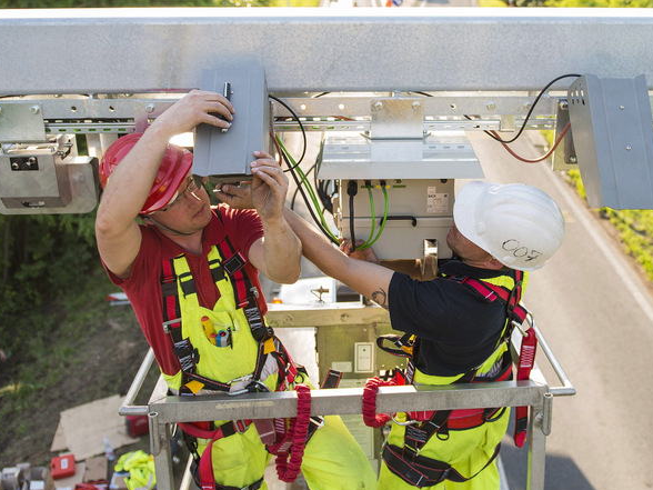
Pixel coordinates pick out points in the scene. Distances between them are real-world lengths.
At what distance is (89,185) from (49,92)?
1.77 feet

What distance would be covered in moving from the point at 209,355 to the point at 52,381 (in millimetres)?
8819

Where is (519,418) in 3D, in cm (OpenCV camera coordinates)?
(124, 111, 444)

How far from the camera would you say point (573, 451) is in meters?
9.27

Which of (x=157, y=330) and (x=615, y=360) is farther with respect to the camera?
(x=615, y=360)

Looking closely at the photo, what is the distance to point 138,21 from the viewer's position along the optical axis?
3426mm

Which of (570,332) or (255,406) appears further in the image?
(570,332)

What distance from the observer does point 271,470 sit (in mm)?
6887

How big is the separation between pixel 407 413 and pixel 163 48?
2357mm

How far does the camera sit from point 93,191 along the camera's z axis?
3917 mm

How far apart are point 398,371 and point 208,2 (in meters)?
10.8

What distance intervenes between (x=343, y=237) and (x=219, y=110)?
122 centimetres

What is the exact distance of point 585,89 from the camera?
3.37 metres

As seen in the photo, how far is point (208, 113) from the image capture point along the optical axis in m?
3.10

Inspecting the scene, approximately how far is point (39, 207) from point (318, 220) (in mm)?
1643

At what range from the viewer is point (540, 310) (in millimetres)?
12411

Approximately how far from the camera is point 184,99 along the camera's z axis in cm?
306

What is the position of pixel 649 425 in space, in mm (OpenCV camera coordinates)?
(4517, 2516, 9600)

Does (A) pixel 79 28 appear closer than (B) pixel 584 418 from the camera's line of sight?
Yes

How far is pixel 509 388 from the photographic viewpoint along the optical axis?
3.58 metres

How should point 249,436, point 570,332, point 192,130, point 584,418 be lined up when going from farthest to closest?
1. point 570,332
2. point 584,418
3. point 249,436
4. point 192,130

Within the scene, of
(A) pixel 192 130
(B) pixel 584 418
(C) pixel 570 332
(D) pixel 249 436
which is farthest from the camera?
(C) pixel 570 332

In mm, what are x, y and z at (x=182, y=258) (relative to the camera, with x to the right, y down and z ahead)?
(-719, 65, 3527)
